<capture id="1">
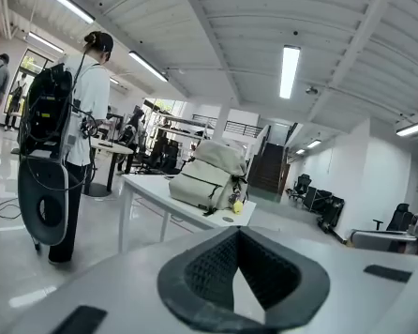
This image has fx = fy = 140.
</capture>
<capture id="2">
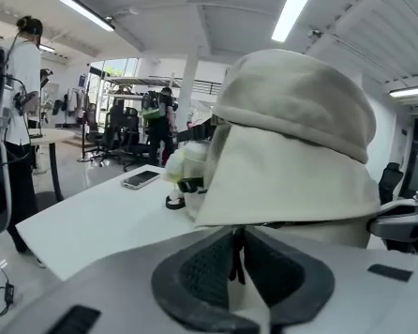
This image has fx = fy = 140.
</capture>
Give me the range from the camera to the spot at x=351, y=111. 0.13 m.
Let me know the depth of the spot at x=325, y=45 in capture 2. 1.34 m.
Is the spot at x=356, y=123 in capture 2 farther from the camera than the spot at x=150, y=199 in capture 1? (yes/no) No.
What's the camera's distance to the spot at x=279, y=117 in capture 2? 0.15 m.
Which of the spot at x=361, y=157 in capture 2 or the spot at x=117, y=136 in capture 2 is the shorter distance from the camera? The spot at x=361, y=157 in capture 2.
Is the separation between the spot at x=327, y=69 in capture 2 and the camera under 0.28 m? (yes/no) Yes.
